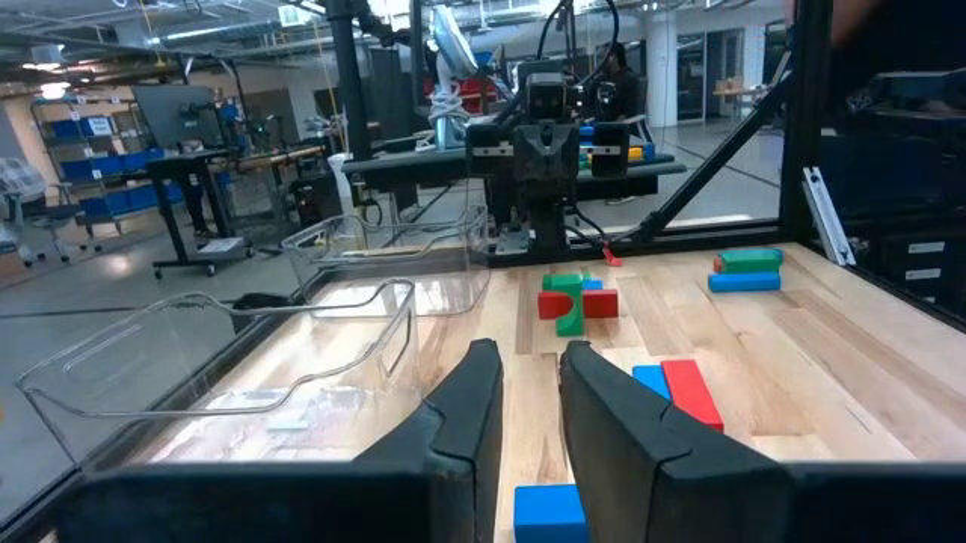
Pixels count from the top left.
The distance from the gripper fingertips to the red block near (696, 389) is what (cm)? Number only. 29.8
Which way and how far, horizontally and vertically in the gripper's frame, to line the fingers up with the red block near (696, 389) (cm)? right 14.4, down 14.7
